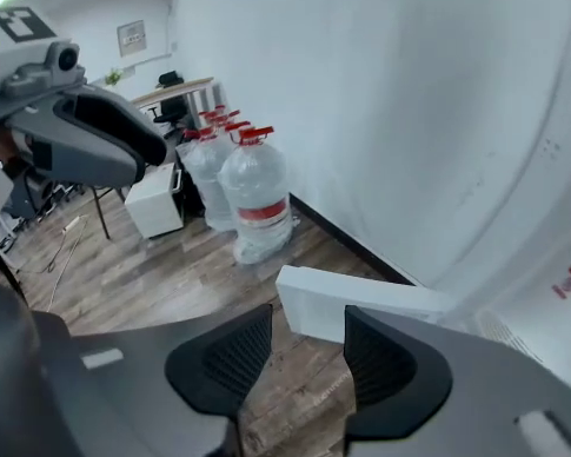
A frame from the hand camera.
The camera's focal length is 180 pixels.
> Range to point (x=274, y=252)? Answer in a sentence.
It's about 82.0 cm away.
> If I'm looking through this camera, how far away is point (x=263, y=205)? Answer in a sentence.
Point (x=263, y=205) sits about 66.2 cm away.
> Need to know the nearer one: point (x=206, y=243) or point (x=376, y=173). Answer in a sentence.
Point (x=376, y=173) is nearer the lens.
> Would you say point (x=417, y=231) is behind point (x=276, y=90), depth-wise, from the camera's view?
nope
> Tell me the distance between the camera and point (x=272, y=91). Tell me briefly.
Close to 71.0 cm.
